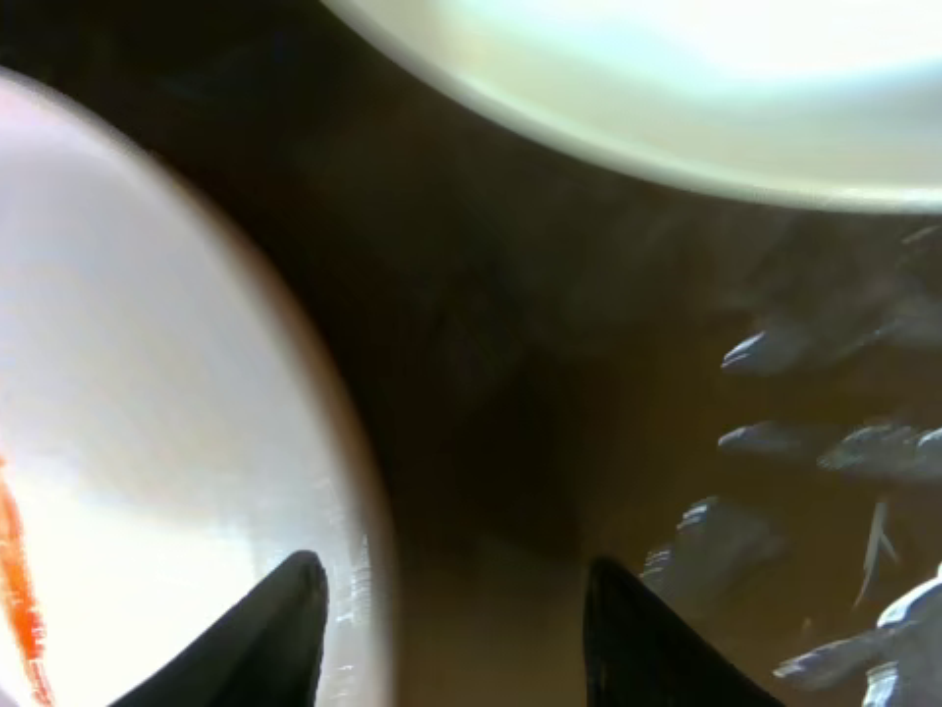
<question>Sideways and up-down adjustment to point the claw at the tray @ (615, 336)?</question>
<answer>2.6 cm right, 3.2 cm up.</answer>
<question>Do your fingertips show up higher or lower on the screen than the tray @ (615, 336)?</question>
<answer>Lower.</answer>
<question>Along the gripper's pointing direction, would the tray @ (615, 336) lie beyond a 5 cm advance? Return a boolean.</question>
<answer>False</answer>
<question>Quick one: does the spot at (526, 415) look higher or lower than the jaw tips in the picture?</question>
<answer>Higher.</answer>
